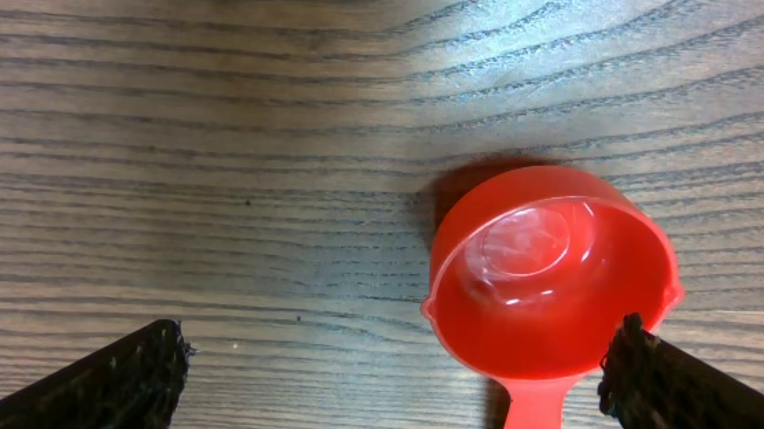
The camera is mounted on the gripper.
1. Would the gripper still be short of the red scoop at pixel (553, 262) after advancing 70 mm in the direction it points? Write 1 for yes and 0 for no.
0
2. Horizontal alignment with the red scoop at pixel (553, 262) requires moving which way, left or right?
right
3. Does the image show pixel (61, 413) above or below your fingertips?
below
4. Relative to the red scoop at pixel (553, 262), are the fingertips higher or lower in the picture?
lower
